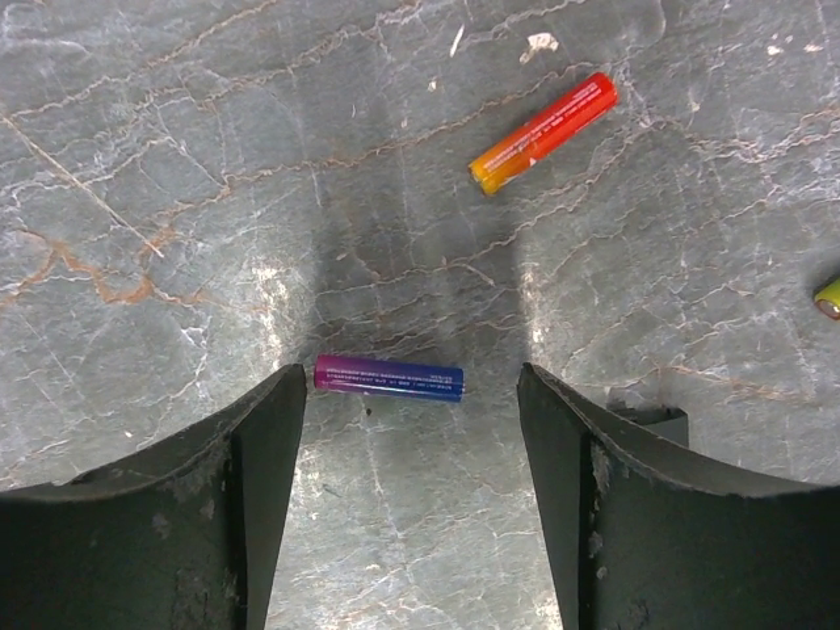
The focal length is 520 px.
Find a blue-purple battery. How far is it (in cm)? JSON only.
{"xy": [336, 373], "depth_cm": 14.8}
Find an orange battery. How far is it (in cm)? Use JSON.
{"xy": [593, 97], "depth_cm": 13.2}
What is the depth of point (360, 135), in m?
0.14
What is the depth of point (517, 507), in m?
0.16
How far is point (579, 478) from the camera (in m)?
0.10
